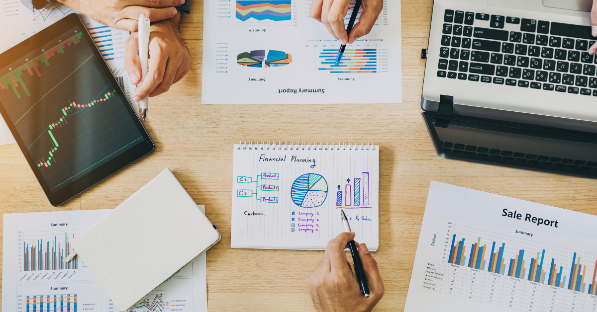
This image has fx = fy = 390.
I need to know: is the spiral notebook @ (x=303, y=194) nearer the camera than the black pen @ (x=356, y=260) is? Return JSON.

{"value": false}

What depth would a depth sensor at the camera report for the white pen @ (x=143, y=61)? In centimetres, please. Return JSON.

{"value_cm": 51.9}

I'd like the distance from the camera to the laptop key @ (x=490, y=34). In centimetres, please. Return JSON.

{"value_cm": 54.6}

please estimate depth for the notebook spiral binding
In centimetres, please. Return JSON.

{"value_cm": 57.6}

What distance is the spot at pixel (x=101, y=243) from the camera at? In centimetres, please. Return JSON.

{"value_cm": 54.0}

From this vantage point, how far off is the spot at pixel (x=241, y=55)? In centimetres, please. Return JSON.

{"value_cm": 59.0}

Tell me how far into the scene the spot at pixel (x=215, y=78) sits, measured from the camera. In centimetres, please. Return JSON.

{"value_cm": 58.8}

